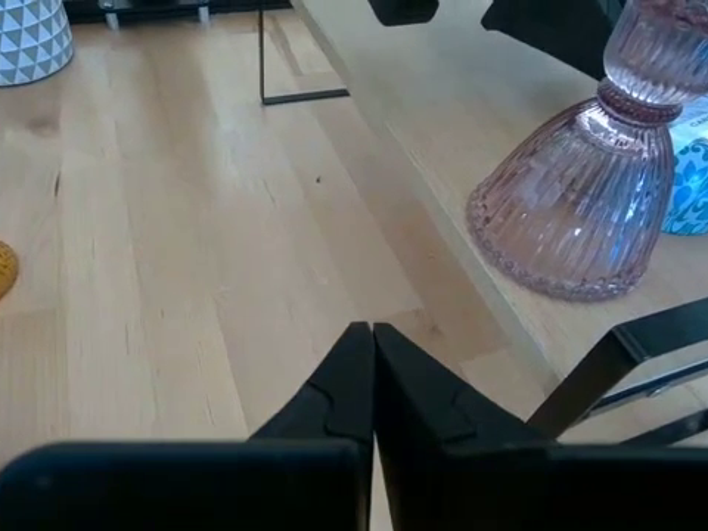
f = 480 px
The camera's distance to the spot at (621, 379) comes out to 13.4 centimetres.
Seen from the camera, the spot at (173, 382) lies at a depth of 28.5 centimetres.
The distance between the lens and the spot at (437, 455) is 6.2 centimetres.
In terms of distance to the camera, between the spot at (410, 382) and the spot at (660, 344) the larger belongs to the spot at (660, 344).
